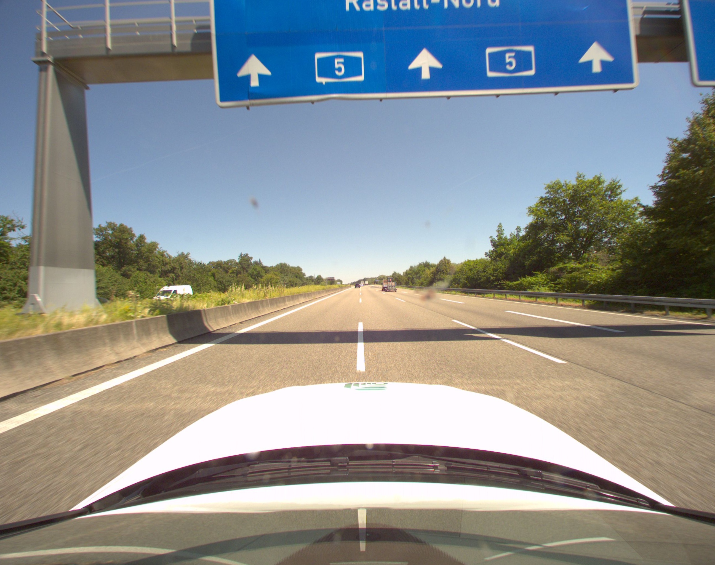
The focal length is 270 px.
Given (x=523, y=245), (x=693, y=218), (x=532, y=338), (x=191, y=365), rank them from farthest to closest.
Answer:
(x=523, y=245) > (x=693, y=218) > (x=532, y=338) > (x=191, y=365)

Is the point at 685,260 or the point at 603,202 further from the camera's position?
the point at 603,202

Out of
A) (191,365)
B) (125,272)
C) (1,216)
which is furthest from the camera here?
(125,272)

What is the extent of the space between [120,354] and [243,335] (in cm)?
301

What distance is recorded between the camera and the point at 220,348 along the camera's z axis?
656 centimetres

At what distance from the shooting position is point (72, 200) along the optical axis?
6547mm

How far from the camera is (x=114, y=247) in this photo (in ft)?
186

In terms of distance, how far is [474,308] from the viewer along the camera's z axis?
15.7m

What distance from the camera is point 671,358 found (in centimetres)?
506

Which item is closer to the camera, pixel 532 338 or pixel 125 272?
pixel 532 338

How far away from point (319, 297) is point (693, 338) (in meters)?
28.2

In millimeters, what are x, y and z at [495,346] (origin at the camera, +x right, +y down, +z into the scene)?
(3147, 1516, 6310)

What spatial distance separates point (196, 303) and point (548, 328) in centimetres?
1171

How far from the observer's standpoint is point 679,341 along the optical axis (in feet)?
20.9

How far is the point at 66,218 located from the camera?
20.9 ft

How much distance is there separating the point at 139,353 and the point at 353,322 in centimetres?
663

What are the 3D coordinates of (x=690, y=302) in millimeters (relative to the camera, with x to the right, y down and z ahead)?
(12179, 802, 9936)

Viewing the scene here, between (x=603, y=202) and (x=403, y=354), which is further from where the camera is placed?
(x=603, y=202)

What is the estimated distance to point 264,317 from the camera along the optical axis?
12.6 metres

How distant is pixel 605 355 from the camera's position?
5.39 meters

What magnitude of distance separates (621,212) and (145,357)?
101 feet

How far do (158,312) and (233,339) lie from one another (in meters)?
2.00

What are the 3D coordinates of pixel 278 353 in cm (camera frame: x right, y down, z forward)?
(-189, 161, 601)
